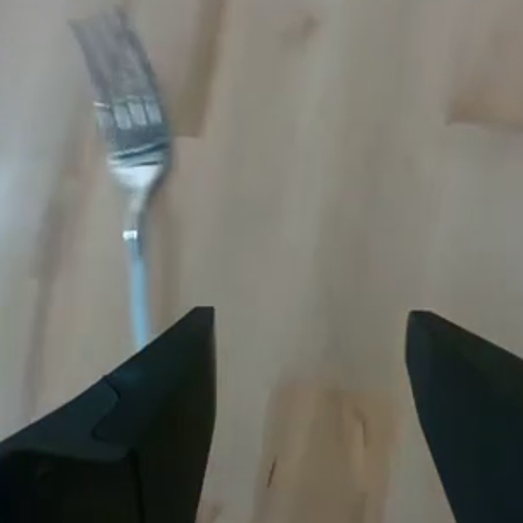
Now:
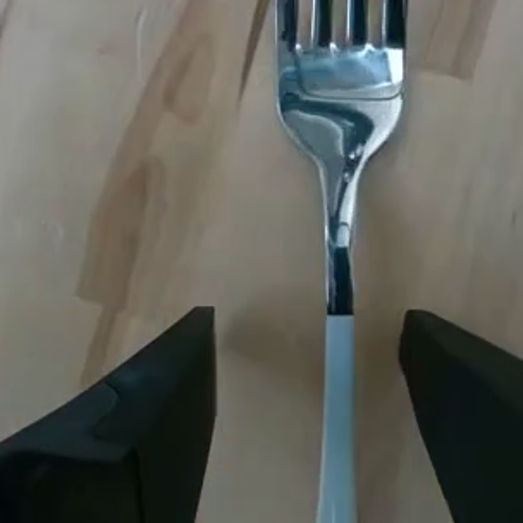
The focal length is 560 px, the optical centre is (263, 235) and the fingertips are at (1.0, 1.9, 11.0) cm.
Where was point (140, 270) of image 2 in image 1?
[55, 258]
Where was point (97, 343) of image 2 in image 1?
[38, 302]
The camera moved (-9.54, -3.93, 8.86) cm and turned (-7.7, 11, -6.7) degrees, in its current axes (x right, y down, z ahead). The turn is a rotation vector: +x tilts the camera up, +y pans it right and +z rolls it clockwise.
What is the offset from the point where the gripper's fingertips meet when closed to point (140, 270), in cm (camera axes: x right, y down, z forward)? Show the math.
In image 1: (55, 258)
Lens distortion: small
With the camera's turn undone = (55, 258) rotated by (7.7, -11, 6.7) degrees = (-77, 147)
Parallax in x = -77 − 140 = -217 px
Pixels from centre = -77 − 263 = -340 px
Depth = (focal length × move right − pixels from centre × move ahead) ÷ parallax = (560 × (-9.54) − (-340) × 8.86) ÷ (-217) = (-5342.4 − (-3012.4)) ÷ (-217) = -2330 ÷ (-217) = 10.7 cm
Right of the camera = (x − centre x) × depth ÷ focal length = (140 − 263) × 10.7 ÷ 560 = -2.4 cm
Down from the camera = (y − centre y) × depth ÷ focal length = (270 − 235) × 10.7 ÷ 560 = 0.7 cm
Offset = (right, down, depth) − fingertips = (-2.4, 0.7, 10.7) − (1.0, 1.9, 11.0) = (-3.4, -1.2, -0.3) cm
Between the fingers? maybe
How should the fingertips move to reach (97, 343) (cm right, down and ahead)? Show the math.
In image 1: (38, 302)
Lens distortion: small
With the camera's turn undone = (38, 302) rotated by (7.7, -11, 6.7) degrees = (-100, 193)
Parallax in x = -100 − 97 = -197 px
Pixels from centre = -100 − 263 = -363 px
Depth = (focal length × move right − pixels from centre × move ahead) ÷ parallax = (560 × (-9.54) − (-363) × 8.86) ÷ (-197) = (-5342.4 − (-3216.18)) ÷ (-197) = -2126.22 ÷ (-197) = 10.8 cm
Right of the camera = (x − centre x) × depth ÷ focal length = (97 − 263) × 10.8 ÷ 560 = -3.2 cm
Down from the camera = (y − centre y) × depth ÷ focal length = (343 − 235) × 10.8 ÷ 560 = 2.1 cm
Offset = (right, down, depth) − fingertips = (-3.2, 2.1, 10.8) − (1.0, 1.9, 11.0) = (-4.2, 0.2, -0.2) cm
Between the fingers? maybe
